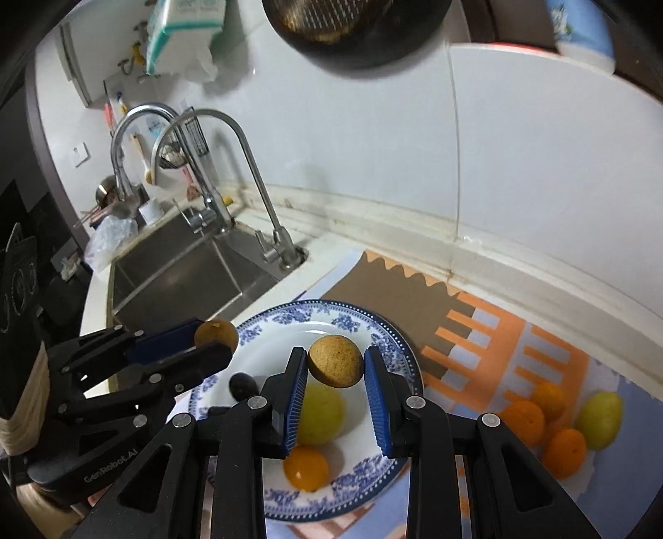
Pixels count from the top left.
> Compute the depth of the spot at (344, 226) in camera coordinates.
37.1 cm
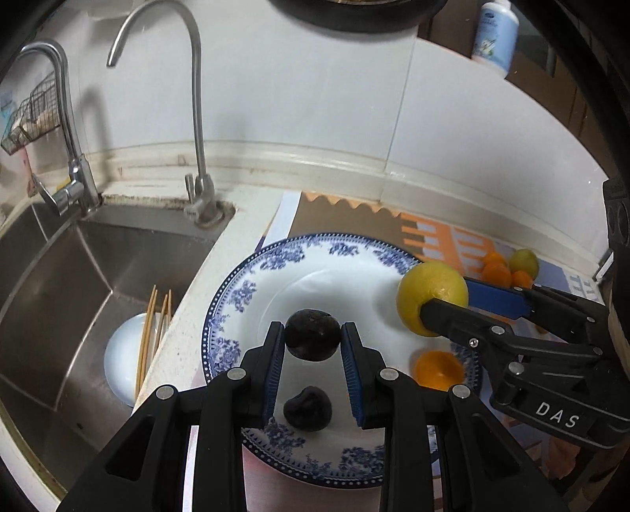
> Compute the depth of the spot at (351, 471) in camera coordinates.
9.9 cm
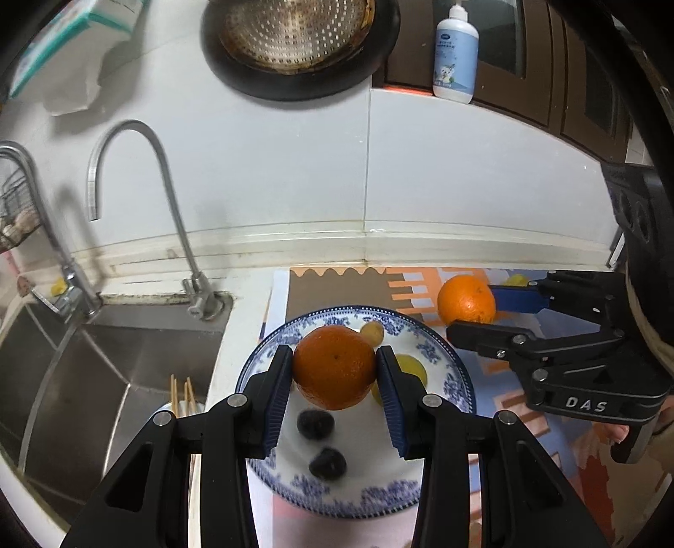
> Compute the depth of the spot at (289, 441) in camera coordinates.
18.4 cm
